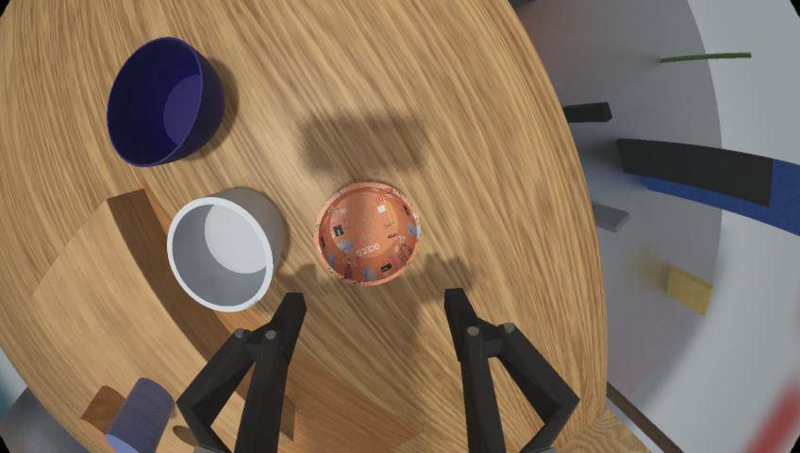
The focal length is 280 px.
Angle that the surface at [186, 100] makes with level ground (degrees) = 0
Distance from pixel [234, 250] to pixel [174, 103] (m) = 0.104
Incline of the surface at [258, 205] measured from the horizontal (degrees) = 88
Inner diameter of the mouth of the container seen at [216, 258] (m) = 0.054
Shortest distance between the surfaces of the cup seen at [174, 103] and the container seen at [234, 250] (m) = 0.023
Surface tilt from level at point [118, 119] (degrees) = 89
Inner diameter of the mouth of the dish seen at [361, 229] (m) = 0.053
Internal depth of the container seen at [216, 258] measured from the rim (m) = 0.039
